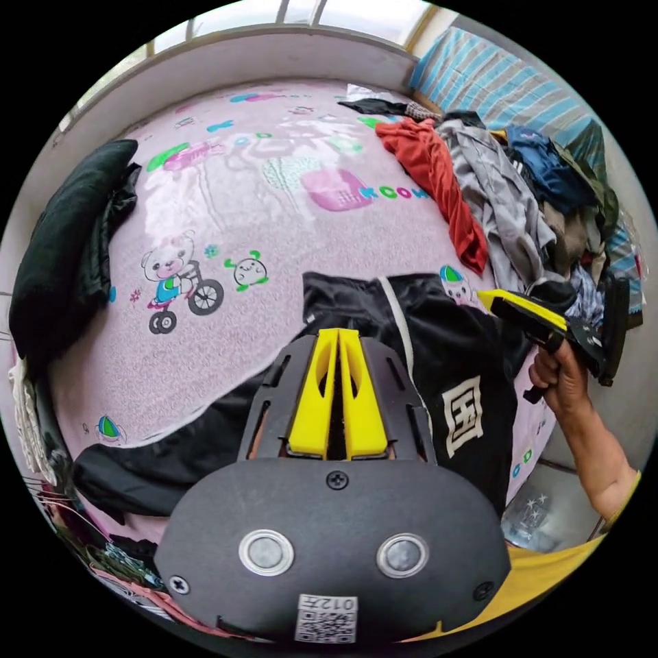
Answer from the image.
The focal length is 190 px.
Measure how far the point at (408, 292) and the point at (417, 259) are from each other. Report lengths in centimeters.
10.4

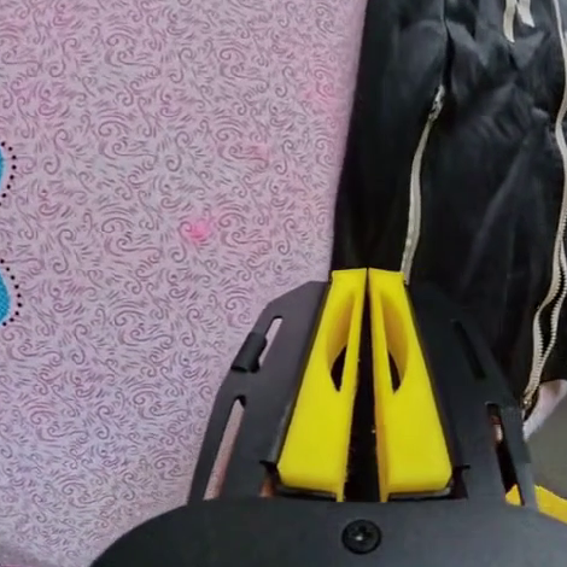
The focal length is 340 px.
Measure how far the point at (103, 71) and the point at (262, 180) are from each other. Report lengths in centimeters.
8.4

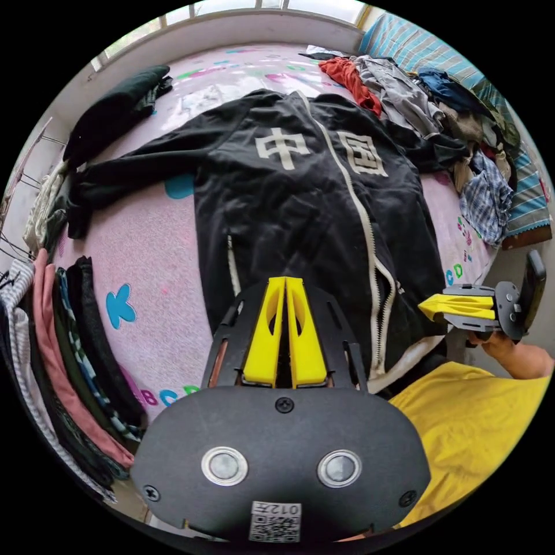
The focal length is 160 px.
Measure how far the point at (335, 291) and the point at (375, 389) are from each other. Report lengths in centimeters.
24.0

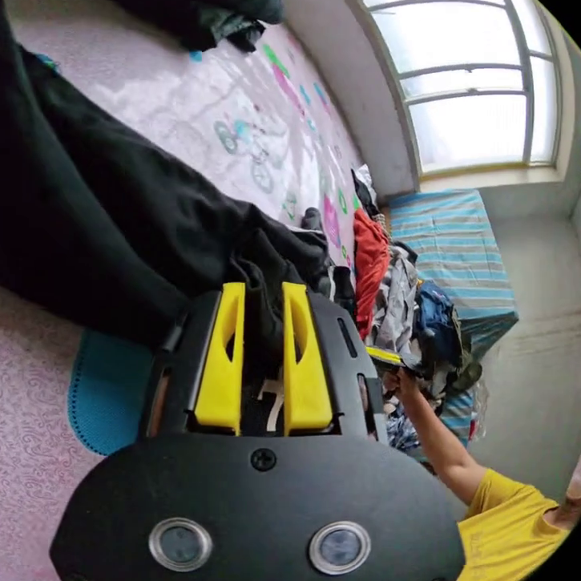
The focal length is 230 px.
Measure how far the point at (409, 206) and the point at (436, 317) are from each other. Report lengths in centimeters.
132.8

